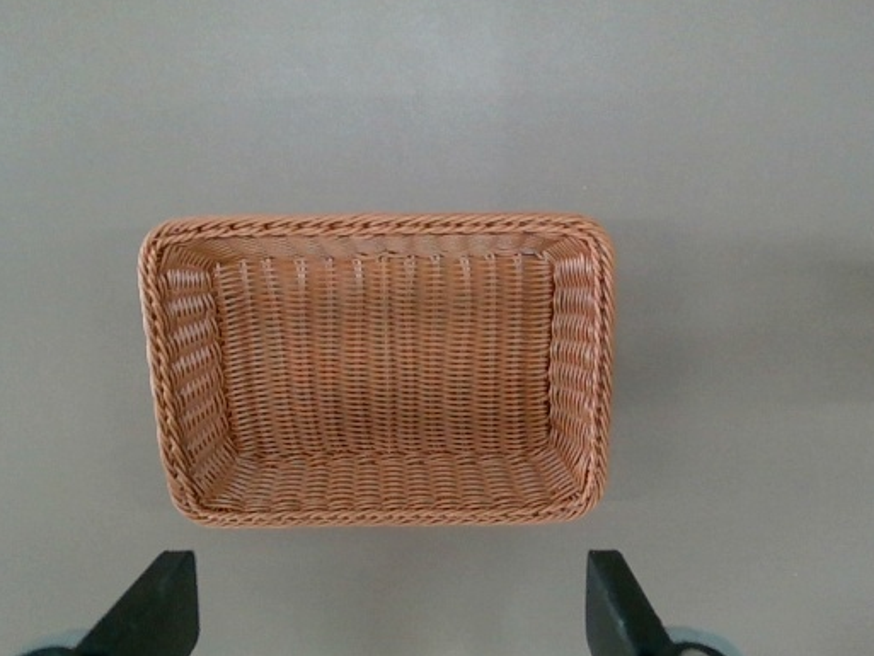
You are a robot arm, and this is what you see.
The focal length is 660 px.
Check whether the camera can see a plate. No
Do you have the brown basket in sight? Yes
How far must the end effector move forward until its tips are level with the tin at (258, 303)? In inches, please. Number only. Not visible
